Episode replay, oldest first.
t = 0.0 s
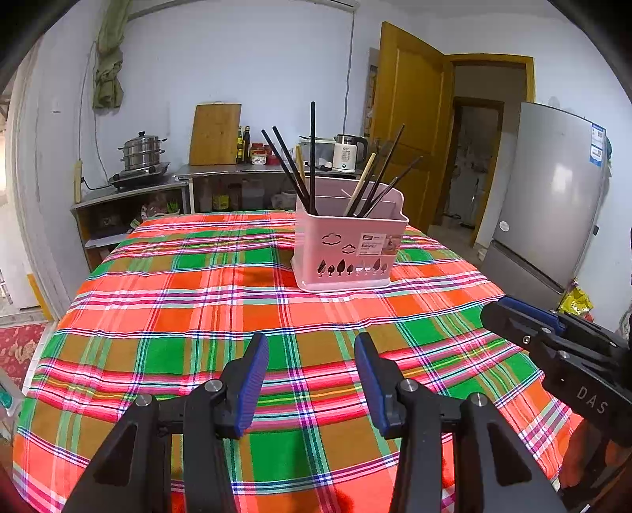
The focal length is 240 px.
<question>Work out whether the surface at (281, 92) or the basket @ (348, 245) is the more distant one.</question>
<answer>the surface at (281, 92)</answer>
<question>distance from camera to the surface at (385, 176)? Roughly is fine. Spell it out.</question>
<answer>one hundred sixty centimetres</answer>
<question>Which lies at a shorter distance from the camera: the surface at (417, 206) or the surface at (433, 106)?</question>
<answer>the surface at (433, 106)</answer>
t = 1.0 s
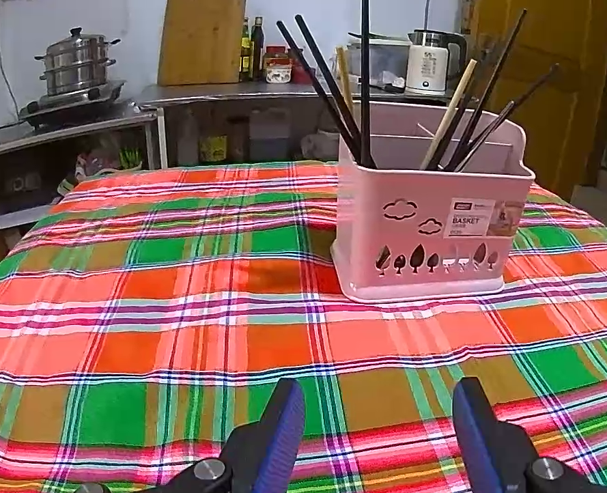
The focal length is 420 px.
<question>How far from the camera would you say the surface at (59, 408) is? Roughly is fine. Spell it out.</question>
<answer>twenty-two centimetres</answer>
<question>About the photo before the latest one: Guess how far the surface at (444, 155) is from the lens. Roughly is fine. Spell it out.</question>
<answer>one hundred seventy-two centimetres</answer>
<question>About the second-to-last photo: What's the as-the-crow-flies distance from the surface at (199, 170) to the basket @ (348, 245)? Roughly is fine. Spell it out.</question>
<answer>one hundred twenty-two centimetres</answer>
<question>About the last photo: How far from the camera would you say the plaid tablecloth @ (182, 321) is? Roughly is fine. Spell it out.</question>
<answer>thirty centimetres</answer>
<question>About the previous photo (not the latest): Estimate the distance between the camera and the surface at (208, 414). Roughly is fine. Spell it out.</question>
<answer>six centimetres</answer>
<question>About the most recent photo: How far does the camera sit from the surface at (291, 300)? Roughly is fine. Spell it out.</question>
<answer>thirty-two centimetres</answer>
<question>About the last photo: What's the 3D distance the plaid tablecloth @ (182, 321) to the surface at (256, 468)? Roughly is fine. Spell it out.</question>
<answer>twenty-three centimetres</answer>
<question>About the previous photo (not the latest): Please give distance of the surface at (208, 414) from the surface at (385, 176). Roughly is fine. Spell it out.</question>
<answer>one hundred eighty-one centimetres</answer>
